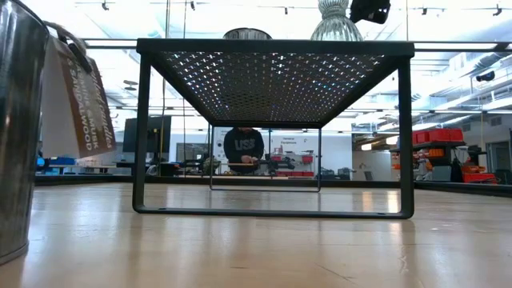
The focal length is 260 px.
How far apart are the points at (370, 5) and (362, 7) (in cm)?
1.2
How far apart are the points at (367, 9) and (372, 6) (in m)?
0.009
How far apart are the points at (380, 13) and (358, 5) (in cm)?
13.0
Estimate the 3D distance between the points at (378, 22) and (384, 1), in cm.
6.5
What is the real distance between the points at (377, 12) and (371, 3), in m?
0.09
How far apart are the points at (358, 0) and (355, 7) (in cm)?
1.1
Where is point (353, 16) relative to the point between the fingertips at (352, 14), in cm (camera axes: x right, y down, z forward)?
0.4, -0.1, 0.9
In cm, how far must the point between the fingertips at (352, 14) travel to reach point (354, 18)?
1.0
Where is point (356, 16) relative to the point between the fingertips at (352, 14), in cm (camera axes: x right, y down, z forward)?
0.9, 0.0, 0.7
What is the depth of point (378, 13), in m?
0.48
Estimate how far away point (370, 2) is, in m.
0.41
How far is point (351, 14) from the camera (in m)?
0.41
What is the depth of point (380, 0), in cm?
40.4
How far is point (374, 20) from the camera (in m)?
0.48
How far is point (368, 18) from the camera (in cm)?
48.1
